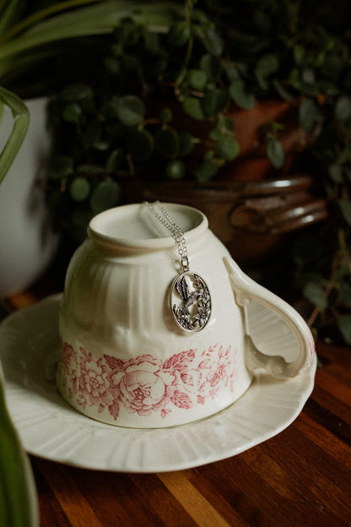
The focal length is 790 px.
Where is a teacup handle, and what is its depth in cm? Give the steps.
Pixel: (284, 312)
Edge pixels: (231, 258), (299, 373)
Span in the image = √((299 − 231)² + (373 − 258)²) = 134 px
True span ≈ 6.1 cm
Depth = focal length × true span / span in the image = 790 × 6.1 / 134 = 36.0 cm
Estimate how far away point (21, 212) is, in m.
0.46
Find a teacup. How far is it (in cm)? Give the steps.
Pixel: (148, 333)
Edge pixels: (64, 297), (310, 361)
Span in the image = √((310 − 64)² + (361 − 297)²) = 254 px
True span ≈ 11.3 cm
Depth = focal length × true span / span in the image = 790 × 11.3 / 254 = 35.1 cm
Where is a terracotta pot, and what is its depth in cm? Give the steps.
Pixel: (242, 210)
Edge pixels: (124, 193), (323, 219)
Span in the image = √((323 − 124)² + (219 − 193)²) = 201 px
True span ≈ 11.3 cm
Depth = focal length × true span / span in the image = 790 × 11.3 / 201 = 44.4 cm
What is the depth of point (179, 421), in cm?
35.2
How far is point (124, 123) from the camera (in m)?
0.44
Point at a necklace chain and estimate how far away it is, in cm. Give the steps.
Pixel: (172, 230)
Edge pixels: (154, 202), (188, 269)
Span in the image = √((188 − 154)² + (269 − 202)²) = 75 px
True span ≈ 3.4 cm
Depth = focal length × true span / span in the image = 790 × 3.4 / 75 = 35.8 cm
